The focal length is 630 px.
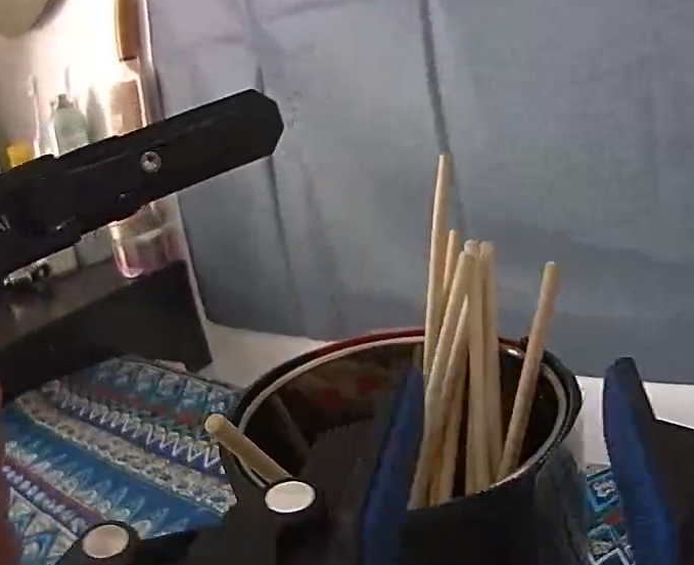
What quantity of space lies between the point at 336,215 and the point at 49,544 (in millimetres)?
364

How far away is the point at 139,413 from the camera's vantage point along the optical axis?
54.5cm

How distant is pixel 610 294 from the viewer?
0.417 meters

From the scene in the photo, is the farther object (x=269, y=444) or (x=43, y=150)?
(x=43, y=150)

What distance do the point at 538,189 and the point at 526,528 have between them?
32.2cm

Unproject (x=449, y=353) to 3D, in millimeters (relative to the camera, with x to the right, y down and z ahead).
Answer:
(33, 23, 203)

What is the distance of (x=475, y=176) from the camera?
0.452m

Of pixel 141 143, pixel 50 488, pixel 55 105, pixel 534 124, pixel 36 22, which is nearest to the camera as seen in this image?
pixel 141 143

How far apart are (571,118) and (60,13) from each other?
2.464ft

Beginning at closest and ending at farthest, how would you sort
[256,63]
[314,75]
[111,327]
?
[314,75], [256,63], [111,327]

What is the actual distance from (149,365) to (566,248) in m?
0.434

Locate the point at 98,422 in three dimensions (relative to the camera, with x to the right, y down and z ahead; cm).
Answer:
(-23.6, 13.0, 54.5)

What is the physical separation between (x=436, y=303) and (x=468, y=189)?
26.1 centimetres

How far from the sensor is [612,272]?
0.409m

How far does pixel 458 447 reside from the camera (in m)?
0.202

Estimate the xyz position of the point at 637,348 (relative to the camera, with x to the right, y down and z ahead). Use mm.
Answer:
(206, 51, 418)

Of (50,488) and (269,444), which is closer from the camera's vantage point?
(269,444)

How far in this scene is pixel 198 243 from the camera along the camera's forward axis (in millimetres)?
719

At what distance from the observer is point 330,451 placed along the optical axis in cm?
10.4

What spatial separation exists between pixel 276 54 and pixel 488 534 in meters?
0.491

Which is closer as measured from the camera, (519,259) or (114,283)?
(519,259)

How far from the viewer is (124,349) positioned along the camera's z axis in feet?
2.283

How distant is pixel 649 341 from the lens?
41.0 centimetres
